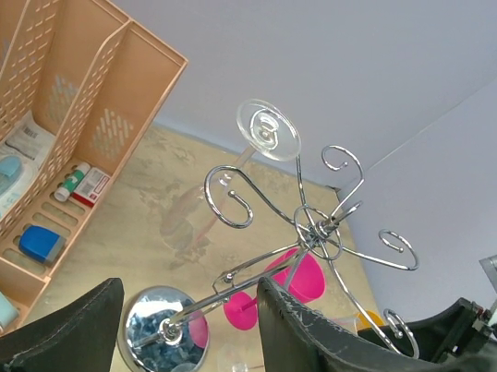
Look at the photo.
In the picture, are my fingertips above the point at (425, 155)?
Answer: no
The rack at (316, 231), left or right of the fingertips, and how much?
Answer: 10.2cm right
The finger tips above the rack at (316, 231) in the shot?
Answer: no
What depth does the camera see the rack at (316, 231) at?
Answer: about 31.3cm
